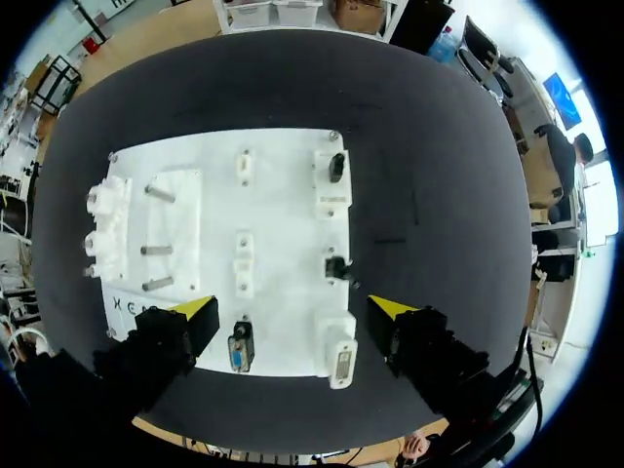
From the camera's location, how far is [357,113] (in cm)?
20.6

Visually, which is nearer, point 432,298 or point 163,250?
point 163,250

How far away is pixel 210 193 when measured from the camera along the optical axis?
182mm

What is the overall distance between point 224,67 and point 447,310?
43.0 cm

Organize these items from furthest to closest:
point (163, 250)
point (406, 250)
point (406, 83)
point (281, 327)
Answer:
1. point (406, 83)
2. point (406, 250)
3. point (281, 327)
4. point (163, 250)

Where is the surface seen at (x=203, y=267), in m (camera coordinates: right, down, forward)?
(-0.090, 0.037, 0.175)

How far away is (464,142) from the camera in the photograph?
0.215 m

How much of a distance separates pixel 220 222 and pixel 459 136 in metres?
0.337

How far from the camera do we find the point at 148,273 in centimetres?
16.6

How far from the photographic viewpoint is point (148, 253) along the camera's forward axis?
0.130m

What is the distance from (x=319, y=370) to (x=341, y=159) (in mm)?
171

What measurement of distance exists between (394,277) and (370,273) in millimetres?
29

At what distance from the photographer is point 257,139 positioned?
0.189m

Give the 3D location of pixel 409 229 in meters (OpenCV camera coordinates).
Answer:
(0.117, 0.002, 0.199)

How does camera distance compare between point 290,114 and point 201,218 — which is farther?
point 290,114

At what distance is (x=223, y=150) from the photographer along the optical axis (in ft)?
0.610

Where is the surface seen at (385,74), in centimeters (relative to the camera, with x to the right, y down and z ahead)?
(12.2, -21.9, 21.6)

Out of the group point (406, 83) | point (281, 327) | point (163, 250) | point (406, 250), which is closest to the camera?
point (163, 250)

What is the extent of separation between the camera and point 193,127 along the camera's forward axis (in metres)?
0.194

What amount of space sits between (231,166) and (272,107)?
84 millimetres

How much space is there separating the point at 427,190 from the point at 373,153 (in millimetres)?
77

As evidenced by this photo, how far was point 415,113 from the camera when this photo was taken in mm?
213

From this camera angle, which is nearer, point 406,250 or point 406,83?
point 406,250
